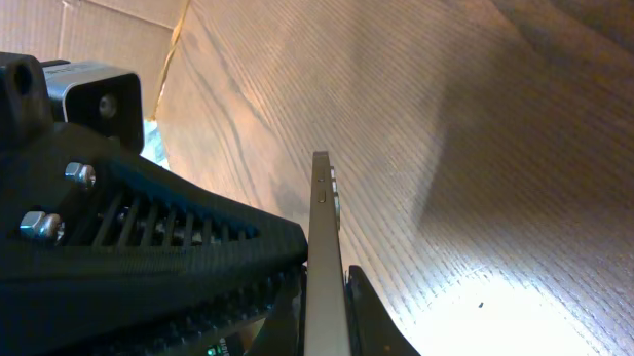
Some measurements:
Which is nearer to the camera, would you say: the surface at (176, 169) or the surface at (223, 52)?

The surface at (223, 52).

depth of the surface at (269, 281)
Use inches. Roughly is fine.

Approximately 4 inches.

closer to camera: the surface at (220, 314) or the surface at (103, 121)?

The surface at (220, 314).

